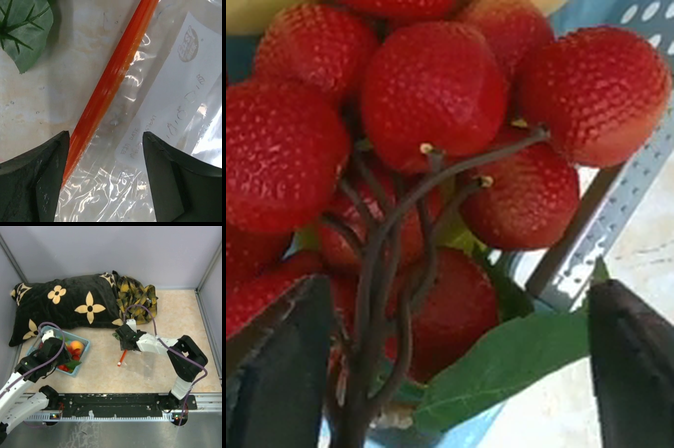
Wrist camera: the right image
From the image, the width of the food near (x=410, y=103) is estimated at 3.6cm.
